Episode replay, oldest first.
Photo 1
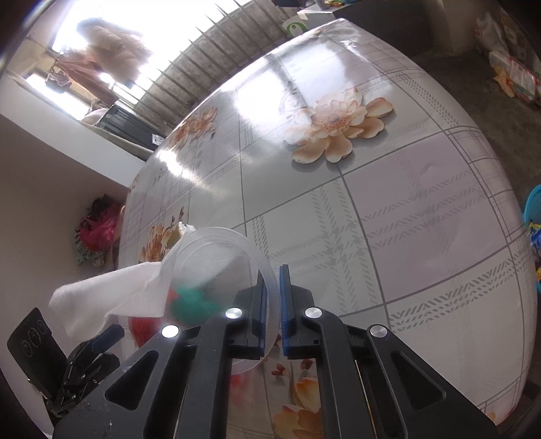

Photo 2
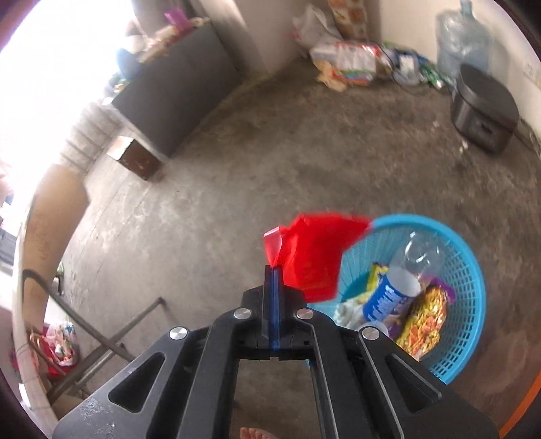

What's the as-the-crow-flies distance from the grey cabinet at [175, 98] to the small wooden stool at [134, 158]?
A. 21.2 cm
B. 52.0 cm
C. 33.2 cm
C
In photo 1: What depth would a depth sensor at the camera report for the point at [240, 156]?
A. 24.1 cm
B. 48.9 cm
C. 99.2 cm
A
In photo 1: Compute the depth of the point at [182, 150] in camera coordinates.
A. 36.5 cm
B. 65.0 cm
A
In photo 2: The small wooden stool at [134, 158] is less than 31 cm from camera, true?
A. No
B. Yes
A
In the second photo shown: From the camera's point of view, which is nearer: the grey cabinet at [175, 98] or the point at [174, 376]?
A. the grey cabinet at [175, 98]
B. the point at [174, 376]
B
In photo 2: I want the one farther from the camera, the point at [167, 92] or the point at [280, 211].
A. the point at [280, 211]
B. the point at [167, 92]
B
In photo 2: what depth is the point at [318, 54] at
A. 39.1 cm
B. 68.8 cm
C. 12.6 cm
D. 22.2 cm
B
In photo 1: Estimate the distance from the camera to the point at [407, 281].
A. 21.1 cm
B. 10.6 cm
B
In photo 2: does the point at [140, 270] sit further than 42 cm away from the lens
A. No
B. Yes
B
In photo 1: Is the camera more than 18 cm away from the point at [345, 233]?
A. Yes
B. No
B
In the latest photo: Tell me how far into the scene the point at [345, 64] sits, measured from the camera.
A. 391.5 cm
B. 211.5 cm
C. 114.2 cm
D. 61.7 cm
D
